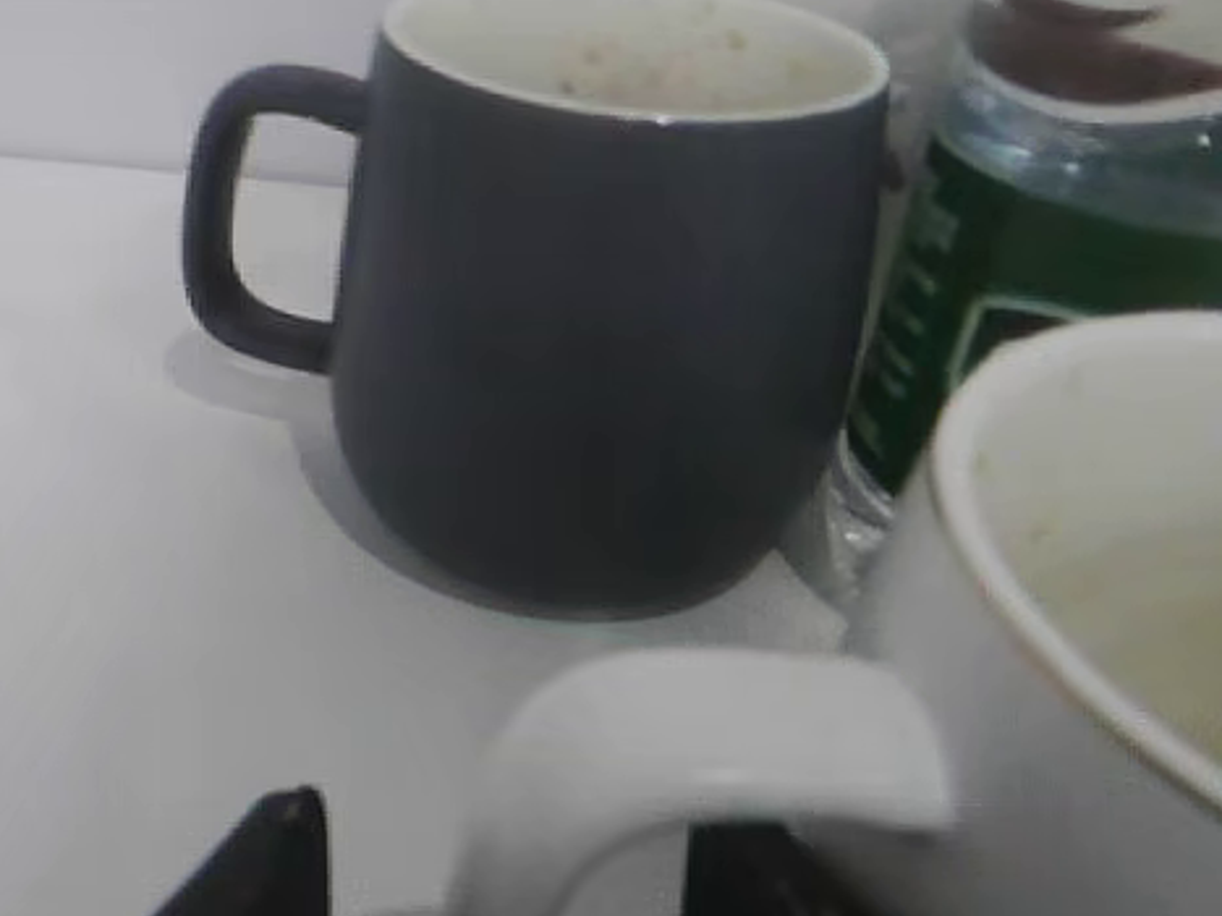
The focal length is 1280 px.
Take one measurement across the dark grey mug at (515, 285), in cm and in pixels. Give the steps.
Actual span: about 12.0 cm
Edges: (183, 250), (860, 323)
Span in pixels = sqrt((860 - 183)^2 + (323 - 250)^2) = 681 px
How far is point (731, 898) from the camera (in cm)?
10.0
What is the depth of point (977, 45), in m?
0.175
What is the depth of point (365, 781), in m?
0.179
